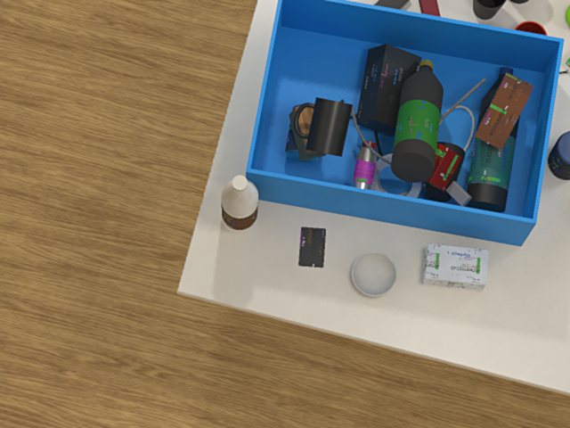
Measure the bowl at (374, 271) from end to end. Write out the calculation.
Actual size ~ 9.3 cm
Edges: (374, 251), (374, 295)
Size in pixels = 295 - 251 = 44 px
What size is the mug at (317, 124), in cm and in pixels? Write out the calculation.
Actual size ~ 11.7 cm
Edges: (293, 120), (347, 130)
Size in pixels = sqrt((347 - 293)**2 + (130 - 120)**2) = 55 px
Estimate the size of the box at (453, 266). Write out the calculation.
Actual size ~ 13.3 cm
Edges: (424, 263), (486, 270)
Size in pixels = sqrt((486 - 424)**2 + (270 - 263)**2) = 62 px
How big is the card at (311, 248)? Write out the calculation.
Actual size ~ 8.5 cm
Edges: (310, 267), (313, 227)
Size in pixels = sqrt((313 - 310)**2 + (267 - 227)**2) = 40 px
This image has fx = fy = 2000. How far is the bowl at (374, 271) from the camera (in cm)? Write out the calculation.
Depth = focal length * actual size / size in pixels = 2000 * 9.3 / 44 = 422.7 cm
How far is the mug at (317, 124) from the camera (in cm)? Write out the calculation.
Depth = focal length * actual size / size in pixels = 2000 * 11.7 / 55 = 425.5 cm
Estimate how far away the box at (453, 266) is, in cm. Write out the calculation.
Depth = focal length * actual size / size in pixels = 2000 * 13.3 / 62 = 429.0 cm
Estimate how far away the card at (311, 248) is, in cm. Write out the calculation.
Depth = focal length * actual size / size in pixels = 2000 * 8.5 / 40 = 425.0 cm
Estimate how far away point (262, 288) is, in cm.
423.6
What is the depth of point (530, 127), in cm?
432.9
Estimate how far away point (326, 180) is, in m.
4.291
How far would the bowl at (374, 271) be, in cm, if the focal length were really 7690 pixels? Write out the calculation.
Depth = focal length * actual size / size in pixels = 7690 * 9.3 / 44 = 1625.4 cm
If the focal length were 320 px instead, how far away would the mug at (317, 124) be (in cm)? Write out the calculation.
Depth = focal length * actual size / size in pixels = 320 * 11.7 / 55 = 68.1 cm
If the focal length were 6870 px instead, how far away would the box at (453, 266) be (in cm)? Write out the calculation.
Depth = focal length * actual size / size in pixels = 6870 * 13.3 / 62 = 1473.7 cm
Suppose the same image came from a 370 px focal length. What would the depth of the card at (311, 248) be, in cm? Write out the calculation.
Depth = focal length * actual size / size in pixels = 370 * 8.5 / 40 = 78.6 cm
